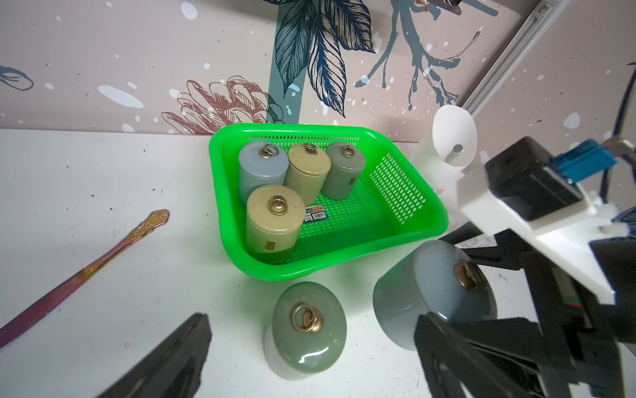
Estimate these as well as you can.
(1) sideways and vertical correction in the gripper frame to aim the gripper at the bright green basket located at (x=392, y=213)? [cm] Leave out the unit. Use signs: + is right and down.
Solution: 16.8, 16.2
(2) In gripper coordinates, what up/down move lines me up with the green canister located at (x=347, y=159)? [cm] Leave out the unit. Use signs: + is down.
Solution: 4.5
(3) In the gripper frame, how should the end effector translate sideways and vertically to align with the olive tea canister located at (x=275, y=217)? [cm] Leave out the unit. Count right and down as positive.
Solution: -4.9, 6.3
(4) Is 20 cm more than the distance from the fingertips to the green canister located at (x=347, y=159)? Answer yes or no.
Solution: no
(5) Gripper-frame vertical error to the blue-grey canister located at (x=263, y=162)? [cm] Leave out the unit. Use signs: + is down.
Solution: 2.6
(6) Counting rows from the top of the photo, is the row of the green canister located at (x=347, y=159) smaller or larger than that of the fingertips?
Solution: smaller
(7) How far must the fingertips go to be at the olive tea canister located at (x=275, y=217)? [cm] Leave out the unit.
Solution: 19.4
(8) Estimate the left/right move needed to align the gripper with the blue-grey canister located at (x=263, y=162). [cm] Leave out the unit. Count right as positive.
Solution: -7.7
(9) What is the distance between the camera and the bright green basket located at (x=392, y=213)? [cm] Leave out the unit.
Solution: 47.9
